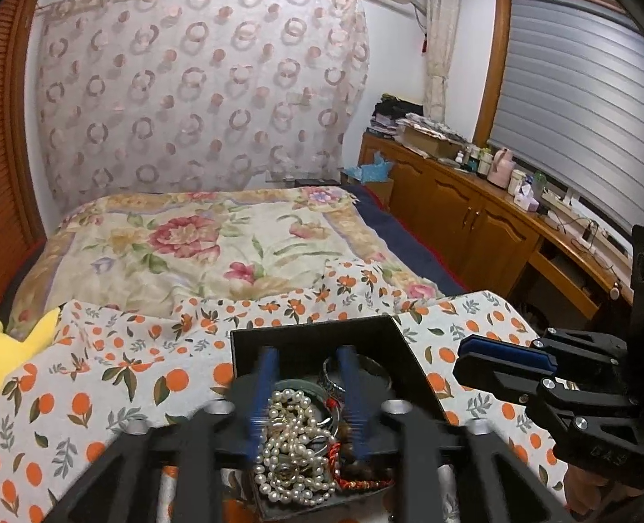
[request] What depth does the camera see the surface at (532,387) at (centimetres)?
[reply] Depth: 8.9cm.
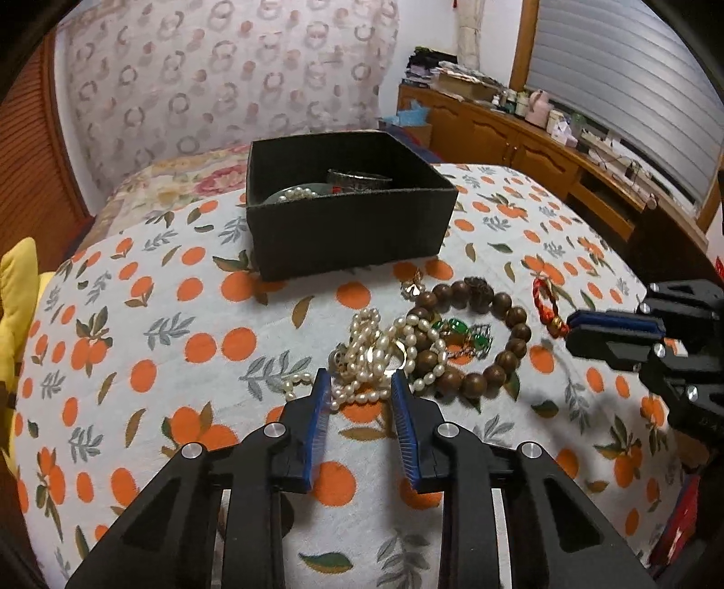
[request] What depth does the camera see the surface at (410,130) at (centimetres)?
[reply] Depth: 153.1cm.
